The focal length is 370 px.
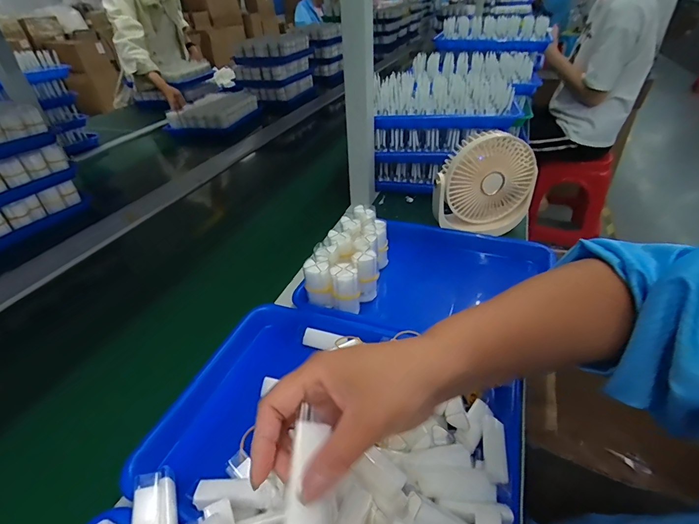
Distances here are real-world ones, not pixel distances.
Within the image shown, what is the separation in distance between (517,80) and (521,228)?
42.1 centimetres

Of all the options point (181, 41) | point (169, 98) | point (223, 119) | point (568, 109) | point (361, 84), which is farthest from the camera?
point (181, 41)

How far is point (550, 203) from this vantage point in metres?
1.918

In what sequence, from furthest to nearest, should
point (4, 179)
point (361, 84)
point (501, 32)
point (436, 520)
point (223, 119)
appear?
point (223, 119) → point (501, 32) → point (4, 179) → point (361, 84) → point (436, 520)

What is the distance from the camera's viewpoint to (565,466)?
41.2 cm

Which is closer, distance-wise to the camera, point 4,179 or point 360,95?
point 360,95

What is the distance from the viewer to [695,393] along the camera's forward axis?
0.223m

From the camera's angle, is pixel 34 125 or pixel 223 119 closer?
pixel 34 125

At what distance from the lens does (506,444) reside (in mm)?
334

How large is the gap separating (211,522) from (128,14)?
1.627 metres

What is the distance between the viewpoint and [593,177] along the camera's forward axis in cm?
167.2

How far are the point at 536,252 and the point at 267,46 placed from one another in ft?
3.982

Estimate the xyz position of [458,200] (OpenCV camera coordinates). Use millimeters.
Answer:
(182, -103, 619)

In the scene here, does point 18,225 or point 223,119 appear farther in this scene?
point 223,119

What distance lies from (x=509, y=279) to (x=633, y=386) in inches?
13.01

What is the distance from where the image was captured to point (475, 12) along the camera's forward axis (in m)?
1.824

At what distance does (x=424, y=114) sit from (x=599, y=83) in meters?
1.147

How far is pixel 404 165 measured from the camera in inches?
30.76

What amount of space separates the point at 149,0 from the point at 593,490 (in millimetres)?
1873

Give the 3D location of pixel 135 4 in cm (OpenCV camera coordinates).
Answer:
(-77.8, -93.5, 134.8)

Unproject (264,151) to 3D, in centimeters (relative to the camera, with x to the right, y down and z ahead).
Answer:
(-34.0, -44.1, 148.4)

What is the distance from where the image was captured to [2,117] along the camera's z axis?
2.186ft

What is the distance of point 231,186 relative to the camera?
2008mm
